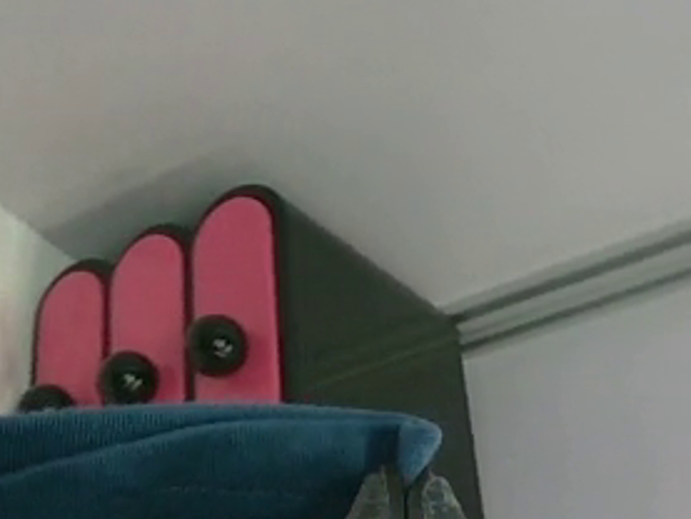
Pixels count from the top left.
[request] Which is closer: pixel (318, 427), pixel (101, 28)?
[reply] Pixel (318, 427)
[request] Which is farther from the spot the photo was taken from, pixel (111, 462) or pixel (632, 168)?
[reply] Pixel (632, 168)
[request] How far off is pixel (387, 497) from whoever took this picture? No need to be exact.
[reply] 127 mm
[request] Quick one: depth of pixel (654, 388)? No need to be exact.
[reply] 560 mm
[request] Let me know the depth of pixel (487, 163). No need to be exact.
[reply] 556 mm
